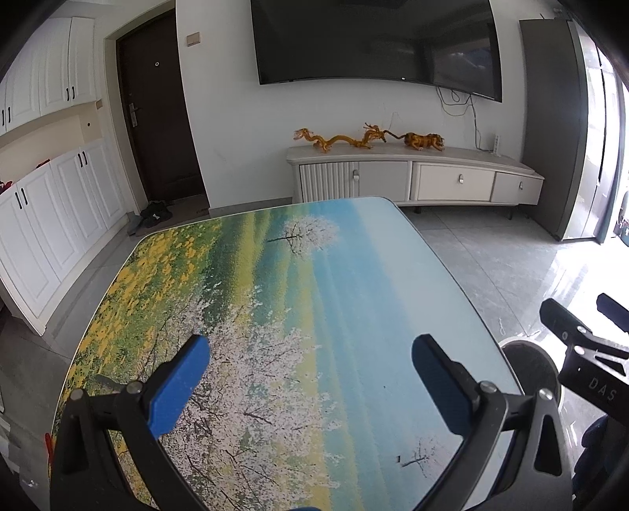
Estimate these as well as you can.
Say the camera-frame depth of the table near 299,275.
Depth: 0.323 meters.
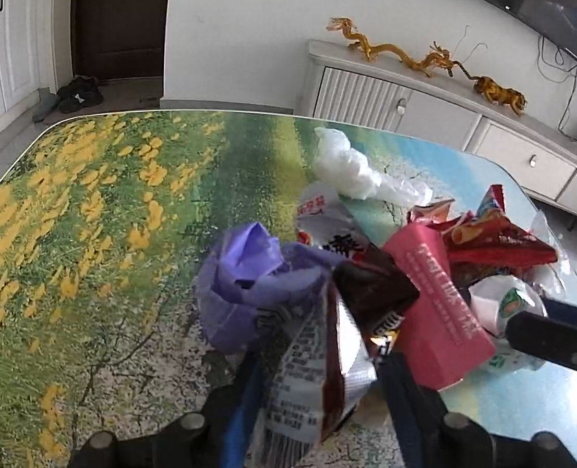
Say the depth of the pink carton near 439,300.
Depth: 0.119 meters.
